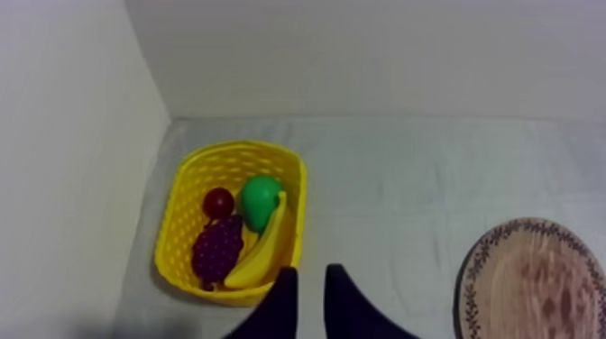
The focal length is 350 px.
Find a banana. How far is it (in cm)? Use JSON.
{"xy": [257, 253], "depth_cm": 47.2}
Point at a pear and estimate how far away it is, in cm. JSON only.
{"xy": [259, 200], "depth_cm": 50.5}
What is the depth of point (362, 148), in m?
0.626
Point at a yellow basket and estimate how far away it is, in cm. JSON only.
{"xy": [180, 225], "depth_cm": 47.0}
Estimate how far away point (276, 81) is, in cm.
63.6
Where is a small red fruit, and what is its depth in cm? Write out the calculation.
Pixel: (218, 200)
Endpoints: (203, 203), (234, 203)
Apparent size = 234 − 203 = 31 px
Real size ≈ 4.8 cm
Distance = focal length × real size / apparent size = 350 × 4.8 / 31 = 54.2 cm
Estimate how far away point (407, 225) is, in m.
0.531
